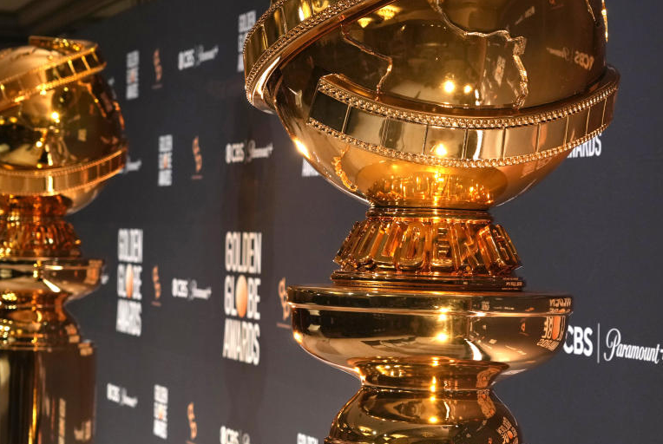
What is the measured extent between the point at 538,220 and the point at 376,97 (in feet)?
4.41

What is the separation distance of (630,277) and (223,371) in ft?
7.15

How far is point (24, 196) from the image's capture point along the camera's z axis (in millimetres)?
2485

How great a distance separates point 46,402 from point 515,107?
63.1 inches

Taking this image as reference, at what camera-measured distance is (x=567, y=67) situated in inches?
43.4

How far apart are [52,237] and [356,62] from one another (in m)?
1.53

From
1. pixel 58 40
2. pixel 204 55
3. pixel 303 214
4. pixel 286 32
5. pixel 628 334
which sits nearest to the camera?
pixel 286 32

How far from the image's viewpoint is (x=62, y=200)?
8.30 feet

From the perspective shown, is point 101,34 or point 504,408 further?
point 101,34

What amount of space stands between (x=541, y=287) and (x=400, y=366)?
1285 mm

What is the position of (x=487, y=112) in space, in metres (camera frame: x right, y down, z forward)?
(0.14, -0.10, 1.08)

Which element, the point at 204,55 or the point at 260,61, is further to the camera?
the point at 204,55

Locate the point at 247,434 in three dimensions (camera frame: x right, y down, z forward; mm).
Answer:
(-257, 654, 3835)

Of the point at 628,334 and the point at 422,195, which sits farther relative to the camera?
the point at 628,334

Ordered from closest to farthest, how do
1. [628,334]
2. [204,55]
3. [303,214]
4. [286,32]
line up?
1. [286,32]
2. [628,334]
3. [303,214]
4. [204,55]

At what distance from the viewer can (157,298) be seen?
15.4ft

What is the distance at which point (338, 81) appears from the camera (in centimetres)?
110

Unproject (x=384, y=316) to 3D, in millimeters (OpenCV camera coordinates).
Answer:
(45, 81, 1068)

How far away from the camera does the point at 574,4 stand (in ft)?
3.67

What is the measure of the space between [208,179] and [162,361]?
78 centimetres

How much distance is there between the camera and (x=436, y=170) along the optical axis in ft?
3.67

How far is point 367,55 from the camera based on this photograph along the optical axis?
1.09 m

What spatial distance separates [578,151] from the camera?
7.36 ft
